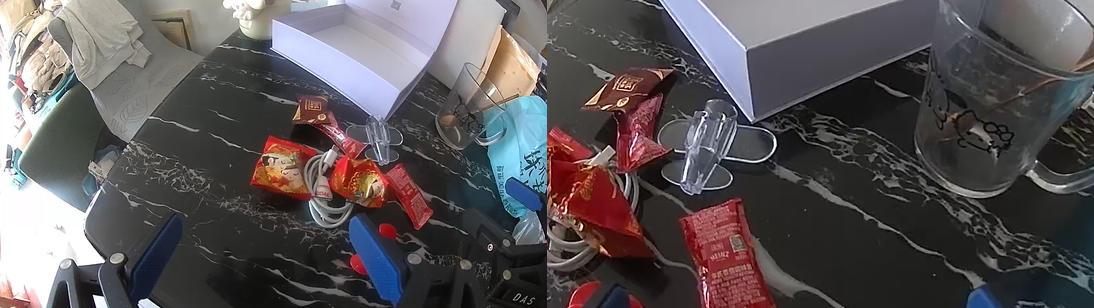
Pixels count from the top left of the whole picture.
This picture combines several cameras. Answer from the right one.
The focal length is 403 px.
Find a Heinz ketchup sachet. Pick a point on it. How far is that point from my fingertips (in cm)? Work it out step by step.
Where the fingertips would meet: at (801, 278), depth: about 12.9 cm
Heinz ketchup sachet: at (730, 278), depth: about 19.0 cm
Forward = object depth - fingertip depth = 19.0 - 12.9 = 6.1 cm
Right of the fingertips: about -3.5 cm
Down from the fingertips: about 1.7 cm
Straight-line distance = sqrt(forward^2 + right^2 + down^2) = sqrt(6.1^2 + (-3.5)^2 + 1.7^2) = 7.2 cm
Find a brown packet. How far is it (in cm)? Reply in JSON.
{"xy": [628, 92], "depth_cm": 25.7}
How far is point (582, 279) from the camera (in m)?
0.194
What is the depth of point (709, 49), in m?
0.275
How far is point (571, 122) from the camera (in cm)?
26.3
